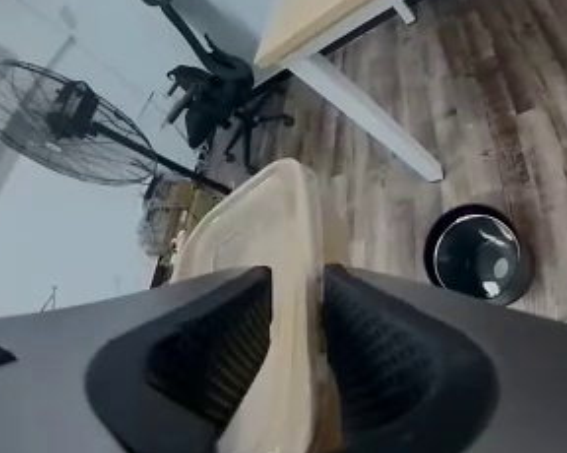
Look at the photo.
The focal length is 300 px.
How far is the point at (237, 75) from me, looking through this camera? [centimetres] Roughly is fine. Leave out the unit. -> 170
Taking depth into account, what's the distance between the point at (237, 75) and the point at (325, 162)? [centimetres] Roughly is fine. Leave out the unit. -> 80
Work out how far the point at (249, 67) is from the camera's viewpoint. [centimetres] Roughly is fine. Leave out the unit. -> 177
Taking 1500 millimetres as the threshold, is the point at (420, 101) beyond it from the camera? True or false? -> false
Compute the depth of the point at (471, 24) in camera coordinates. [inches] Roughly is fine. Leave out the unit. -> 42
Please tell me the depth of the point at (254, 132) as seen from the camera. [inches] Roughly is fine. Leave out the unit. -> 92
